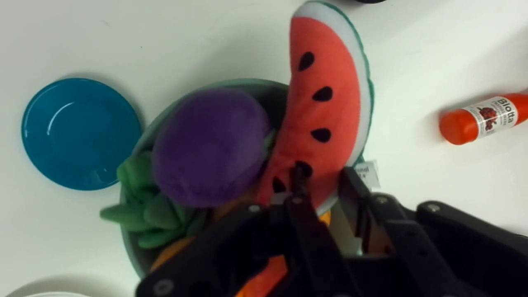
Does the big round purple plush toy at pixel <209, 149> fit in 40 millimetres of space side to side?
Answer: no
